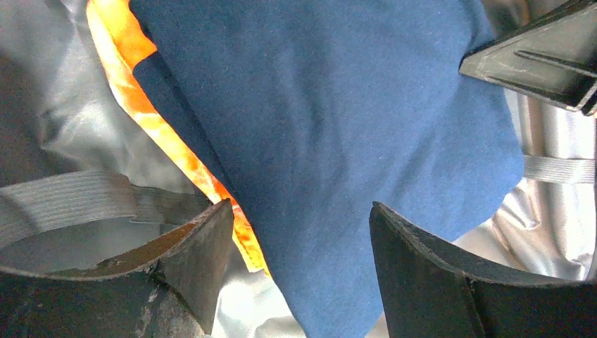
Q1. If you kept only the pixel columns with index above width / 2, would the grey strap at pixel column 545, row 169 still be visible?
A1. yes

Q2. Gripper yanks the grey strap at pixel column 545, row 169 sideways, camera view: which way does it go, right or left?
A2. left

